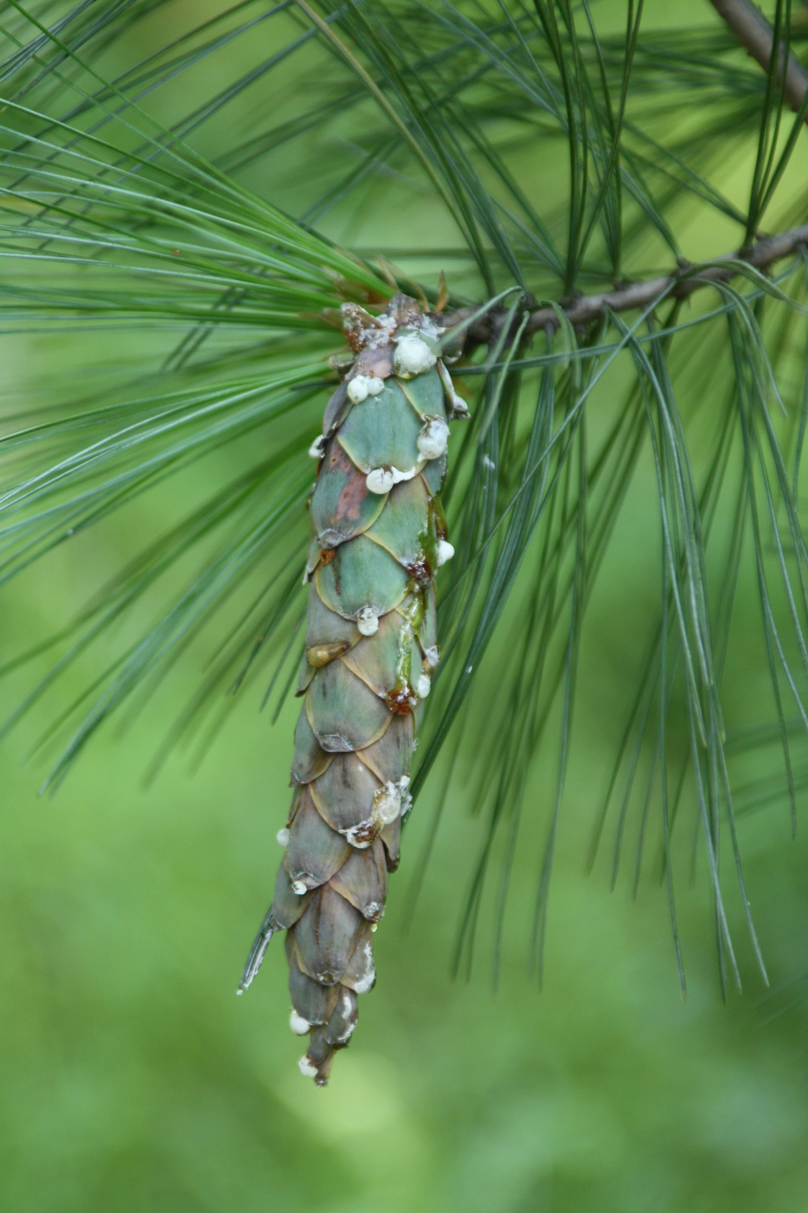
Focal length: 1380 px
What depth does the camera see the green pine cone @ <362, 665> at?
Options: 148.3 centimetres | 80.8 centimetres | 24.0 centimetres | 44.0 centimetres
24.0 centimetres
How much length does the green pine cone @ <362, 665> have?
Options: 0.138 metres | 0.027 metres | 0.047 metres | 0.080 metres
0.138 metres
